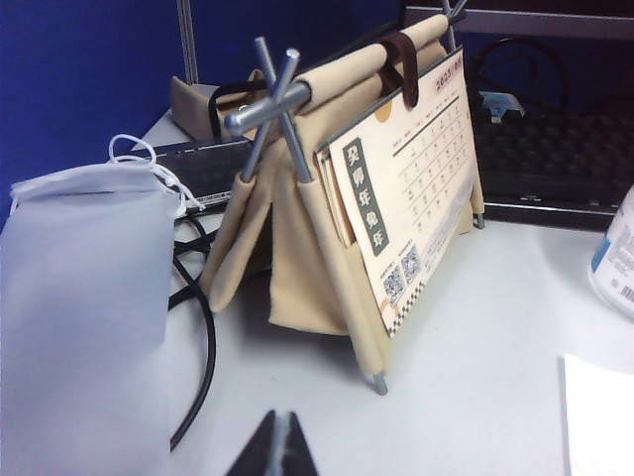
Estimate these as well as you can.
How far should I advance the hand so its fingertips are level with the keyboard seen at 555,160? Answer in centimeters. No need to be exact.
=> ~31 cm
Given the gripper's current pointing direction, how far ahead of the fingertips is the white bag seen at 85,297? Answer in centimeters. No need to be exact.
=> ~15 cm
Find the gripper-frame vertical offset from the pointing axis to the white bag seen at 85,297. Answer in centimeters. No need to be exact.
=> Down 8 cm
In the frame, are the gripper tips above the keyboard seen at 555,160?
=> No
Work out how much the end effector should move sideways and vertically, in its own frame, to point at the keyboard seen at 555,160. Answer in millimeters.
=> Right 202 mm / down 49 mm
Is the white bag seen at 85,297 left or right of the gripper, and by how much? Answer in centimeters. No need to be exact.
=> Left 13 cm
